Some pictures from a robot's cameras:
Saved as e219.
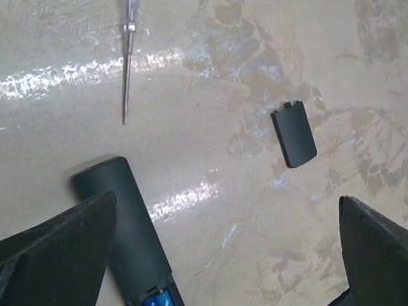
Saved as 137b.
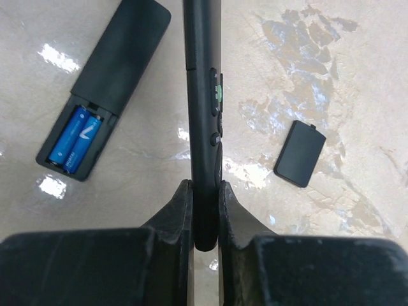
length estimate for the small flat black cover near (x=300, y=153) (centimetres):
5.9
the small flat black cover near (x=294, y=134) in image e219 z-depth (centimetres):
36.9
